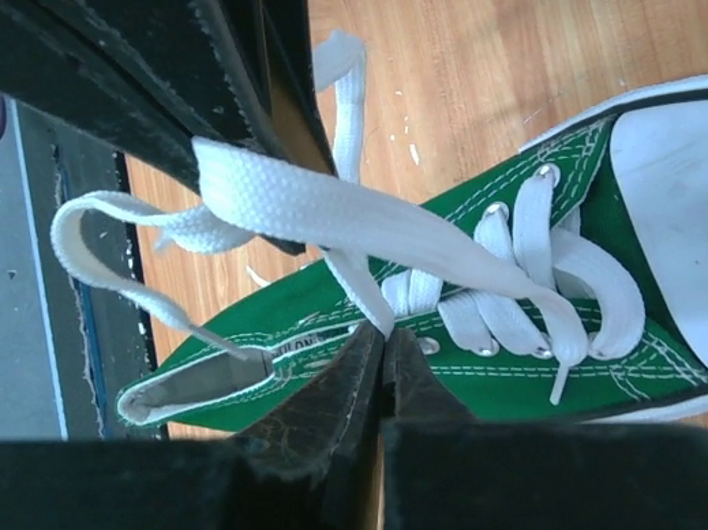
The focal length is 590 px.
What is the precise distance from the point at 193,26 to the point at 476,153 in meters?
0.158

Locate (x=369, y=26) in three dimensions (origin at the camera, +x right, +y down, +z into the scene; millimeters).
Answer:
(7, -101, 248)

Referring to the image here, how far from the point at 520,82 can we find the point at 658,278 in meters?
0.097

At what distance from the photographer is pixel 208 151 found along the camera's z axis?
0.089 meters

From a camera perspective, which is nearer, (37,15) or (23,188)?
(37,15)

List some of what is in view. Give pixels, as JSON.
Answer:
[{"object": "lace", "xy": [307, 210]}]

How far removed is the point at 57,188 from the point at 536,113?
1.154 feet

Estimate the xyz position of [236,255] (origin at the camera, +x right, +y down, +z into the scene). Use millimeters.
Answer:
(-60, -5, 313)

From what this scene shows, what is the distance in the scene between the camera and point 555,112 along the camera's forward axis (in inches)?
7.71

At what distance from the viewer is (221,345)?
0.739 feet

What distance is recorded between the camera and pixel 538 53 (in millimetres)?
199

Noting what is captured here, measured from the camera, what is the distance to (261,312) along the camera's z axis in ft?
0.736

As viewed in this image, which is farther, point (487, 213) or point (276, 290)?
point (276, 290)

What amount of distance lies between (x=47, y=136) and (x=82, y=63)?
1.348ft

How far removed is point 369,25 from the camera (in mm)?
248

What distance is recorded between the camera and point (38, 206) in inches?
17.90

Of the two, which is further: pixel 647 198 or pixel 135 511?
pixel 647 198

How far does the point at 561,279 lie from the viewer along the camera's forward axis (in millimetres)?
151
